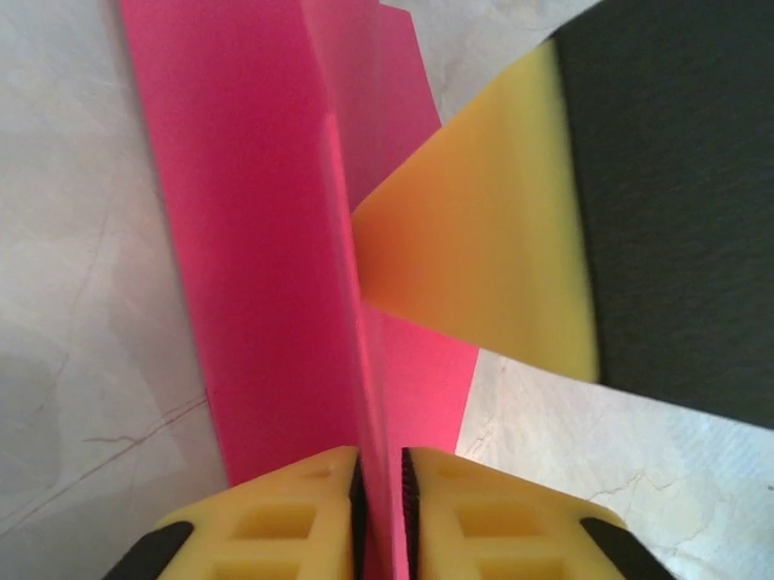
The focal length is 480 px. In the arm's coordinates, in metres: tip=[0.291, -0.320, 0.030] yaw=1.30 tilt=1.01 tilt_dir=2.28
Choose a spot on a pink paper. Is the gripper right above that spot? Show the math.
Pink paper: at (260, 242)
Spot straight below the gripper: (342, 469)
Offset right in the picture ~ -0.026 m
Offset up in the picture ~ 0.045 m
Picture right, in the arm's axes = (cos(yaw), sin(yaw)) = (cos(1.30), sin(1.30)) = (0.267, 0.964)
Picture up, in the arm's axes = (-sin(yaw), cos(yaw)) = (-0.964, 0.267)
Move = offset right * picture right + offset up * picture up = -0.026 * (0.267, 0.964) + 0.045 * (-0.964, 0.267) = (-0.050, -0.013) m
Goal = tip + move = (0.291, -0.320) + (-0.050, -0.013) = (0.241, -0.333) m
Length of the move = sqrt((-0.050)**2 + (-0.013)**2) = 0.052 m
Lined up (within 0.02 m)? 0.052 >= 0.02, so no
